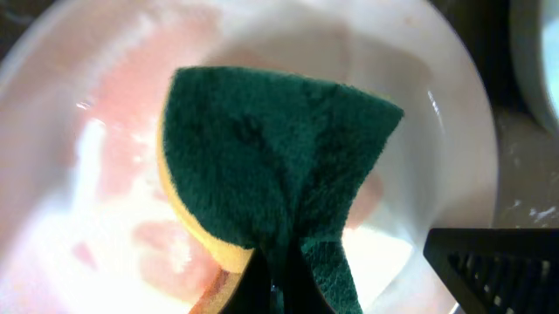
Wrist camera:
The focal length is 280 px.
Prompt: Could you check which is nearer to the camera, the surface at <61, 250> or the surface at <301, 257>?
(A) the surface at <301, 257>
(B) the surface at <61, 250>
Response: A

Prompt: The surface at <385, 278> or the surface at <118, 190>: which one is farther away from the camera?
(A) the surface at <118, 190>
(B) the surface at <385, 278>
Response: B

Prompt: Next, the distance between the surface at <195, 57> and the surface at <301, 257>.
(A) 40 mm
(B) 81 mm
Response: B

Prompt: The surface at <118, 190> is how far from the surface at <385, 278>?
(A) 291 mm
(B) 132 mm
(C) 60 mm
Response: B

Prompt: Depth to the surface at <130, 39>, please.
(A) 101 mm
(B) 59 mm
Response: A

